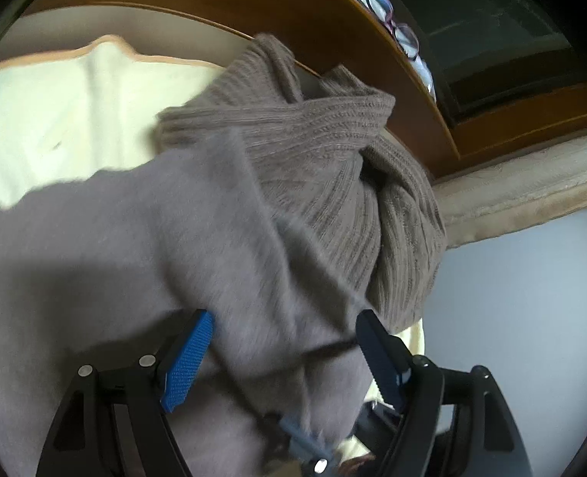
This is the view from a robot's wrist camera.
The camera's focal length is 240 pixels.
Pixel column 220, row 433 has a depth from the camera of 8.8 cm.
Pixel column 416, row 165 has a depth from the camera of 25.2 cm.
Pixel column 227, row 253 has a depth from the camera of 12.1 cm.
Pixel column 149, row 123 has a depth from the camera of 14.7 cm.
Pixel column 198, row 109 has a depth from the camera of 13.2 cm.
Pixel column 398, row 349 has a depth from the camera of 8.0 cm.
